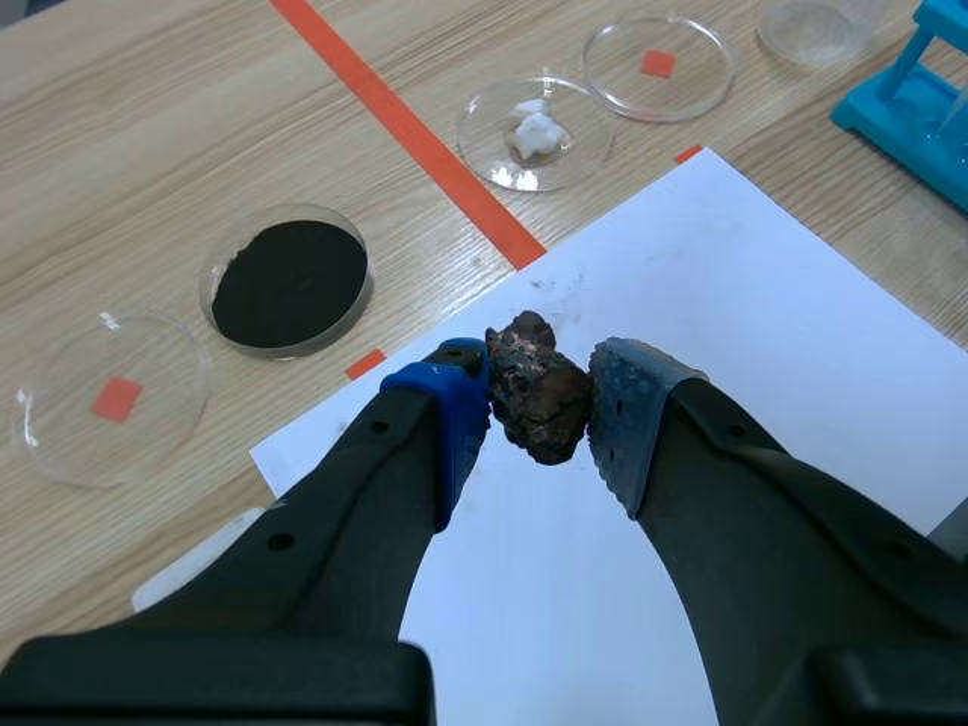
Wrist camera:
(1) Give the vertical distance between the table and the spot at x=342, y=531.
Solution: 7.4in
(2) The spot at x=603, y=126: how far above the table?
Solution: 0.0in
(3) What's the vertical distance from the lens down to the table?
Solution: 10.3in
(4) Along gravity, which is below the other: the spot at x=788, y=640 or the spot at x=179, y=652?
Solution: the spot at x=788, y=640
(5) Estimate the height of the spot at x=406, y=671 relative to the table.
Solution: 8.2in
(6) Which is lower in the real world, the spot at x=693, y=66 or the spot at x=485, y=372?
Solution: the spot at x=693, y=66
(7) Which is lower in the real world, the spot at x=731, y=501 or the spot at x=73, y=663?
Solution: the spot at x=731, y=501
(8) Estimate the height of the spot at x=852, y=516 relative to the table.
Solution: 7.3in
